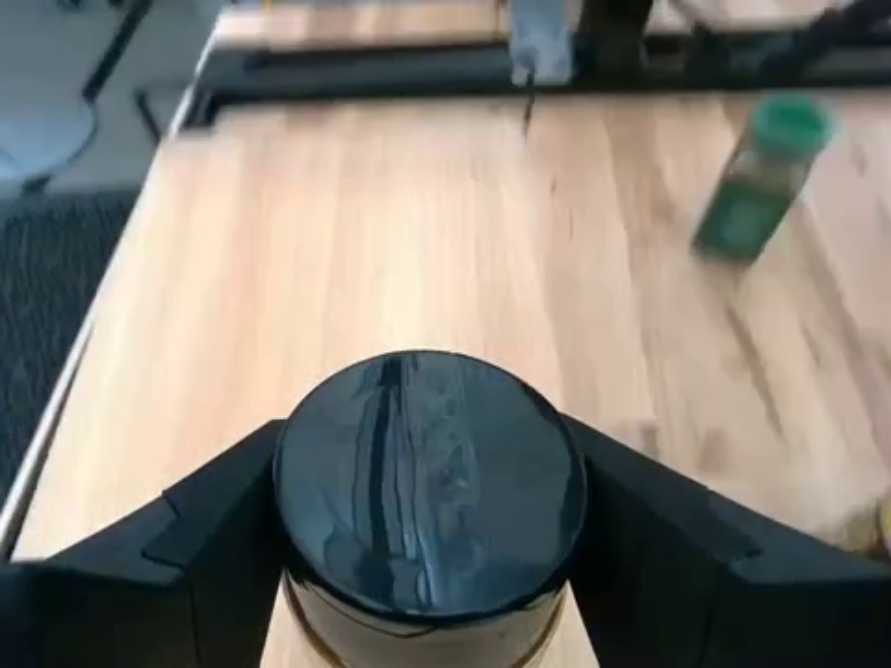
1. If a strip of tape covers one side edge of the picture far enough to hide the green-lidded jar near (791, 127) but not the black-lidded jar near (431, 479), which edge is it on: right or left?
Right
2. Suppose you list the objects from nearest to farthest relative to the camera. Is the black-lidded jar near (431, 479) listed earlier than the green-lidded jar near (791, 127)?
Yes
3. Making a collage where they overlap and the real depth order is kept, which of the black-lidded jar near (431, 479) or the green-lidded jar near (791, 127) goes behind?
The green-lidded jar
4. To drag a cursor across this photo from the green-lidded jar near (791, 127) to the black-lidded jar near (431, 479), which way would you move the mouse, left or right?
Left
